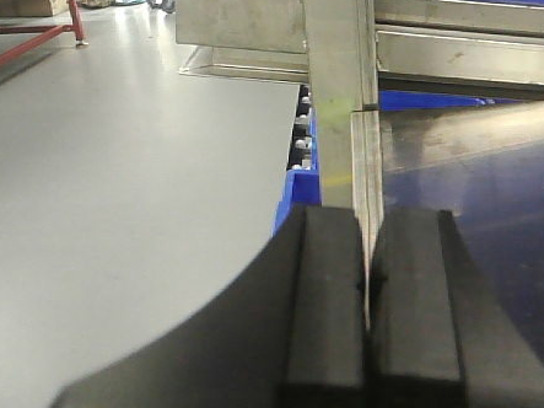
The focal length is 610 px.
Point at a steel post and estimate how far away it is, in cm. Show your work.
Location: (329, 6)
Opposite edges: (305, 28), (374, 24)
Apparent size = sqrt((374 - 305)**2 + (28 - 24)**2) = 69 px
Physical size ~ 6.2 cm
Depth = focal length * physical size / apparent size = 610 * 6.2 / 69 = 54.8 cm
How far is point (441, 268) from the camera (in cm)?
9.4
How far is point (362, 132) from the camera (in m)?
0.531
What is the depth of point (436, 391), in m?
0.072
